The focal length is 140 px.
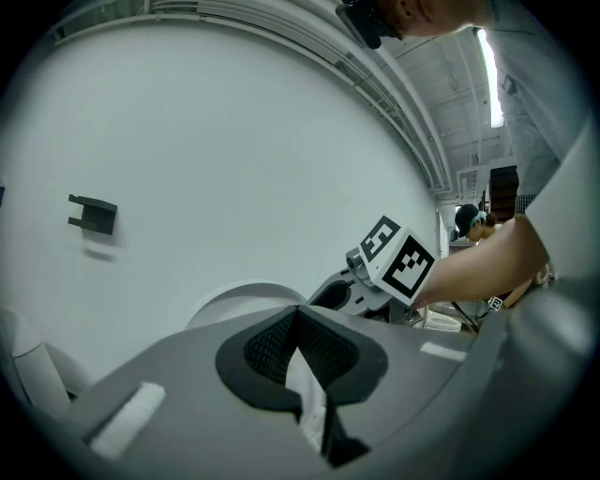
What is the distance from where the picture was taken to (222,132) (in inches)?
15.51

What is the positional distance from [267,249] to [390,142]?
1.690m

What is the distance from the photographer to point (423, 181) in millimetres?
1792

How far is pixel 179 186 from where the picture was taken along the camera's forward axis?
33.6cm

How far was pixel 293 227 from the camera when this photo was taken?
54.3 cm

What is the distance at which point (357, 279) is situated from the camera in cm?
18.5

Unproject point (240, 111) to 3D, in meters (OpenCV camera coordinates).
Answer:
(-0.224, -0.499, 0.426)

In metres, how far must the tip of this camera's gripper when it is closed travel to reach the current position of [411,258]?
0.112

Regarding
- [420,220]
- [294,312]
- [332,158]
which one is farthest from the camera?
[420,220]

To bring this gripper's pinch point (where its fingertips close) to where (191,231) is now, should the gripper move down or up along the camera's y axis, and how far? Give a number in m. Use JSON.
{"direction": "up", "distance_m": 0.071}

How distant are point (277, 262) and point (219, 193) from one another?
0.301 metres

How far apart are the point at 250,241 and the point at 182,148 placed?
38.4 cm

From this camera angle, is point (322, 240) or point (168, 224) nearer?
point (168, 224)

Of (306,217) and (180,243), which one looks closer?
(180,243)

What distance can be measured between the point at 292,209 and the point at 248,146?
11.33 inches

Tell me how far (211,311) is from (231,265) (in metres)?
0.202

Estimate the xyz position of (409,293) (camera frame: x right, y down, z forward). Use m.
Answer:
(0.121, 0.061, 0.124)

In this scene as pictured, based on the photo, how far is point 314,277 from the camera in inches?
23.05

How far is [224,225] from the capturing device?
1.331ft

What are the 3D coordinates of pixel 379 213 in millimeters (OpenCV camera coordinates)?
(582, -172, 921)

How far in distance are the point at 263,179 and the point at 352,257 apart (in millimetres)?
425

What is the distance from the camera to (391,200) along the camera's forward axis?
1.057m

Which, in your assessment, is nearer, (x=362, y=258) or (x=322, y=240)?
(x=362, y=258)

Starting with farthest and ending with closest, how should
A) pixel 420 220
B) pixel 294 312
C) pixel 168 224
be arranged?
pixel 420 220 → pixel 168 224 → pixel 294 312

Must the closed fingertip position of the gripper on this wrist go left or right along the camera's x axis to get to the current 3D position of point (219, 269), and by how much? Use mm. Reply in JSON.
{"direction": "left", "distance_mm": 241}

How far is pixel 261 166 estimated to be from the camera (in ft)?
1.560

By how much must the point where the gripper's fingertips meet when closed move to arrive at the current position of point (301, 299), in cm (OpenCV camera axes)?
(0.2, 9.8, 21.7)
